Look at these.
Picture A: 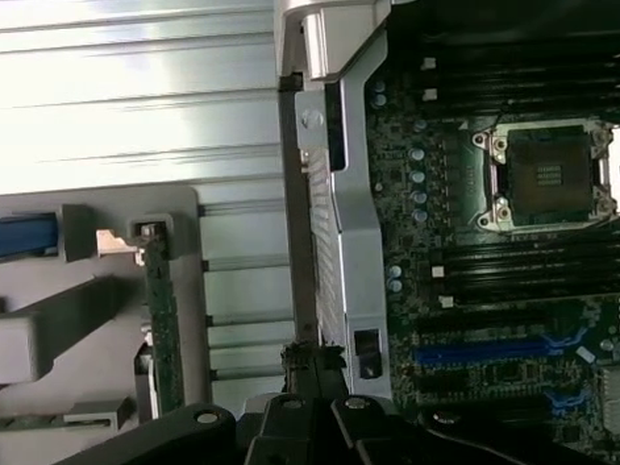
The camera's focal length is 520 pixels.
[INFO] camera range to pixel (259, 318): 0.371 m
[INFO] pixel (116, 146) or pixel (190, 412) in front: pixel (190, 412)
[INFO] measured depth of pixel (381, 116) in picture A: 0.348 m
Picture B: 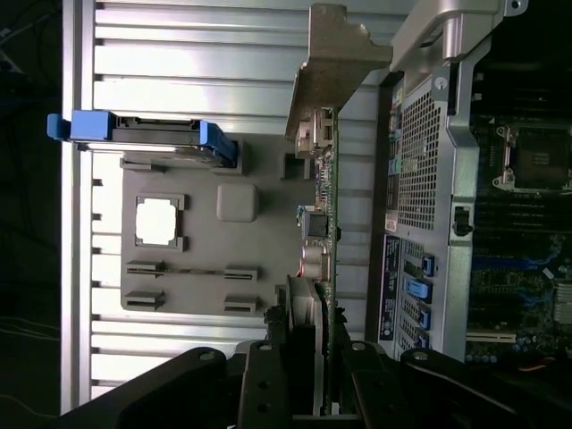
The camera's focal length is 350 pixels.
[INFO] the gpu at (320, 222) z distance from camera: 0.140 m
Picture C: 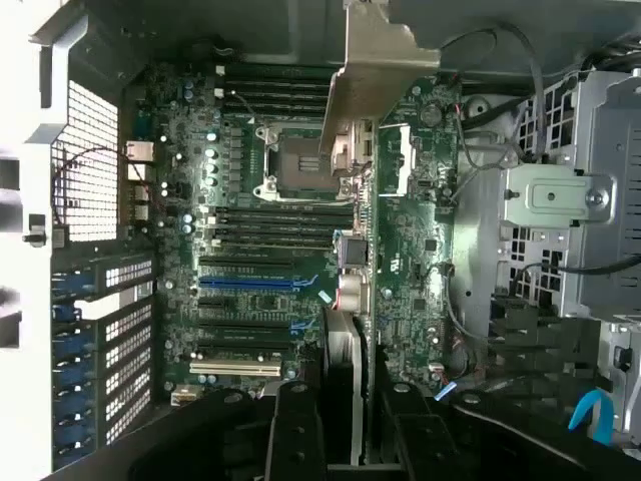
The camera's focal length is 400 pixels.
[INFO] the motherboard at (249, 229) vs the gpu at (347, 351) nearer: the gpu
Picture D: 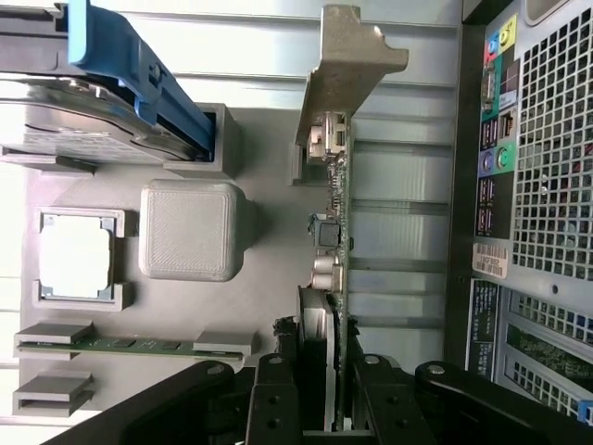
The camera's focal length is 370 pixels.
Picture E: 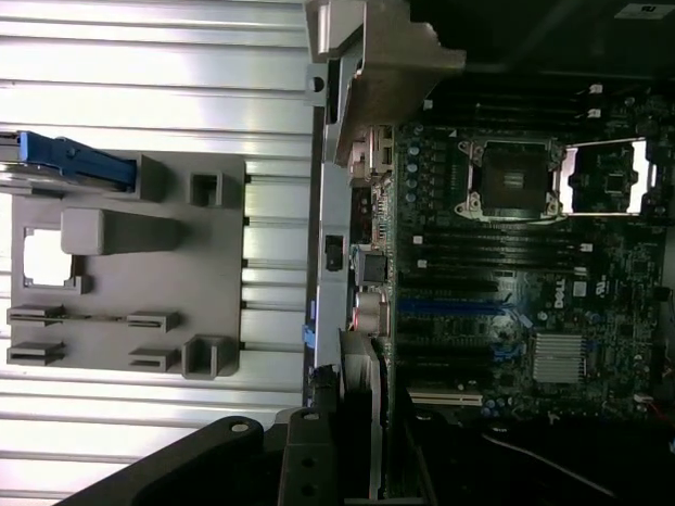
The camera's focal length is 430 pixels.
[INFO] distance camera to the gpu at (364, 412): 0.121 m
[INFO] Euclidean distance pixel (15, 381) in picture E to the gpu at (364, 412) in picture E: 0.441 m
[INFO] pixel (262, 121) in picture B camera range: 0.397 m
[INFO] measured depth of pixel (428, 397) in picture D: 0.097 m
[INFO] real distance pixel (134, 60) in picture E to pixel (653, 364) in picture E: 0.555 m
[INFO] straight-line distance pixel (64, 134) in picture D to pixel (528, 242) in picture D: 0.213 m
